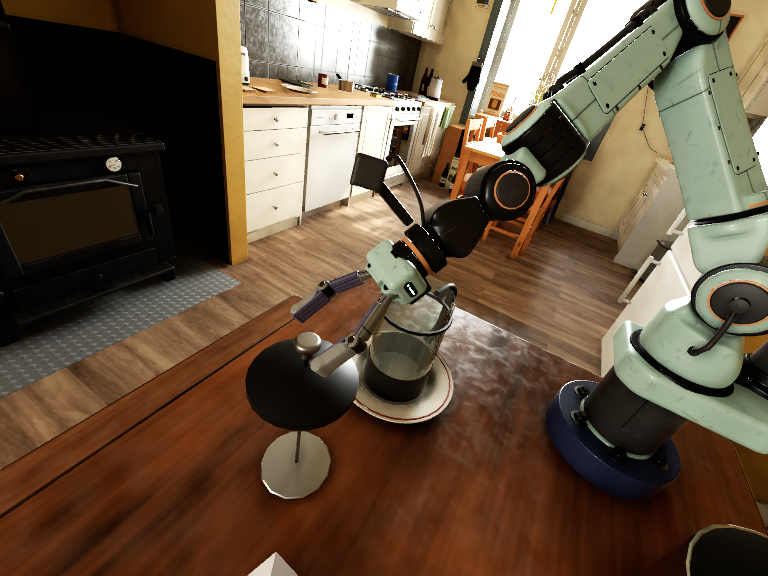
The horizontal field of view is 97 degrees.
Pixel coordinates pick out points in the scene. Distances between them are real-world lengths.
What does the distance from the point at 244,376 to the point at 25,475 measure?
1.624ft

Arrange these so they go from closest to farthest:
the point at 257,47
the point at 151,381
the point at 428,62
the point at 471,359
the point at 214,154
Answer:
the point at 471,359
the point at 151,381
the point at 214,154
the point at 257,47
the point at 428,62

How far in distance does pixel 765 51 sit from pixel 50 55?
477.1cm

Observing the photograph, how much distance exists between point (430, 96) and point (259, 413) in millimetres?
4277

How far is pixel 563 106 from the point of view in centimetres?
27.2

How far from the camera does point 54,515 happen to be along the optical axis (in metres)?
0.332

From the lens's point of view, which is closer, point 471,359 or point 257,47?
point 471,359

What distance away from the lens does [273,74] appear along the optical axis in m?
2.544

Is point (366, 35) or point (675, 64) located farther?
point (366, 35)

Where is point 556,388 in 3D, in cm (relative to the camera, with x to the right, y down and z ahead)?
(31.0, 18.1, 61.2)

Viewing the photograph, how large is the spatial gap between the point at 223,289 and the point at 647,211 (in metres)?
3.498

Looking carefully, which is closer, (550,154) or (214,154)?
(550,154)

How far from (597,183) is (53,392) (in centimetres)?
466.7

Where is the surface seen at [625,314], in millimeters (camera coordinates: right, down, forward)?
(1340, 147, 1888)

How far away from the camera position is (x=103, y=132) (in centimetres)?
141.6

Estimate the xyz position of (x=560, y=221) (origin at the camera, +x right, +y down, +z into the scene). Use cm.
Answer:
(211.6, -79.7, 408.0)

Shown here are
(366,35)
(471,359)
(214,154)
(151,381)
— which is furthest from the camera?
(366,35)

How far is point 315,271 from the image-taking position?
217.0cm

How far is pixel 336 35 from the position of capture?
114.54 inches

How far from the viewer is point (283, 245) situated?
235.8 cm

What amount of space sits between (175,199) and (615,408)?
2.331m

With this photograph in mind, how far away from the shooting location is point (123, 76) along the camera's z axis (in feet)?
5.844

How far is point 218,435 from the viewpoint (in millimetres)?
426
